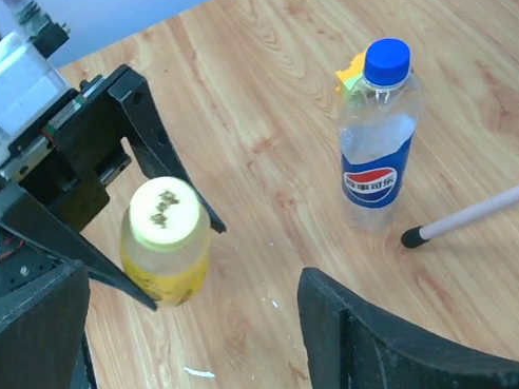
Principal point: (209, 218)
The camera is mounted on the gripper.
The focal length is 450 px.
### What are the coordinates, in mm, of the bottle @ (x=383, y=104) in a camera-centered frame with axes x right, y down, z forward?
(129, -85, 335)

